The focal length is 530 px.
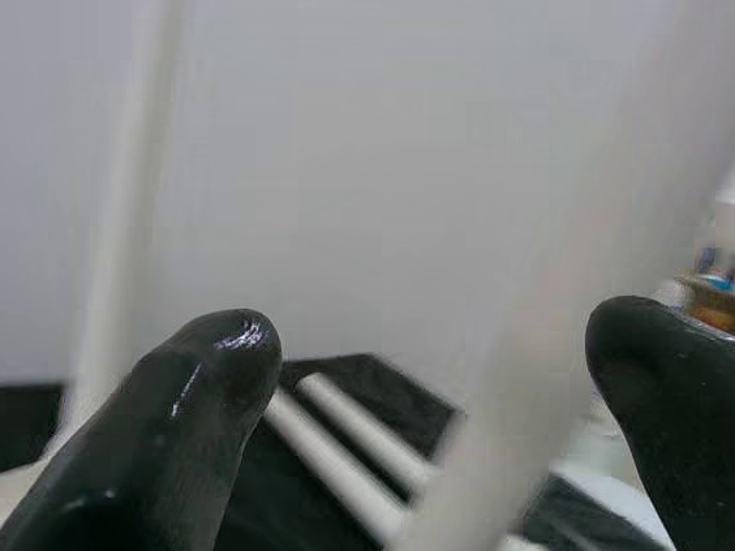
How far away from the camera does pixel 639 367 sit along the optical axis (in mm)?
75

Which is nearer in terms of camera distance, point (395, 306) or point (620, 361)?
point (620, 361)

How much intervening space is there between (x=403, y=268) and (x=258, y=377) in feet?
2.30

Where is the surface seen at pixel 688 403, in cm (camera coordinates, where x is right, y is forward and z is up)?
(4.3, 6.8, -1.7)

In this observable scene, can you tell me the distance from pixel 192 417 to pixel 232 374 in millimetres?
14

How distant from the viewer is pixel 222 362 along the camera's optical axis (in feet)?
0.25

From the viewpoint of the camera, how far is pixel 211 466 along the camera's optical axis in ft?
0.23

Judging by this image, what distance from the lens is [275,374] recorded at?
0.10 metres

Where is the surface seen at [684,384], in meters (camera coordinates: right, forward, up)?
(0.043, 0.069, -0.015)

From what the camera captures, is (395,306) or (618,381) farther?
(395,306)

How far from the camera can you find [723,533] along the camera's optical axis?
0.209 feet

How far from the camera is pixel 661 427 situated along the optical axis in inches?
2.74

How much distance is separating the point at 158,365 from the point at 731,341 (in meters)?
0.08

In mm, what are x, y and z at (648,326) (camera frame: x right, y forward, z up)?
(41, 76, -7)

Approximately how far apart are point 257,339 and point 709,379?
0.228 ft

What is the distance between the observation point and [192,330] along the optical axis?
0.278 feet

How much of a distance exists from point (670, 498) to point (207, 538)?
6.2 centimetres

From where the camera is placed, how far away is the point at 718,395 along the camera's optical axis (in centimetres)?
6.7

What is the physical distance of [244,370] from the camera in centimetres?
8.3

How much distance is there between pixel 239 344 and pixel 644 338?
0.06 m
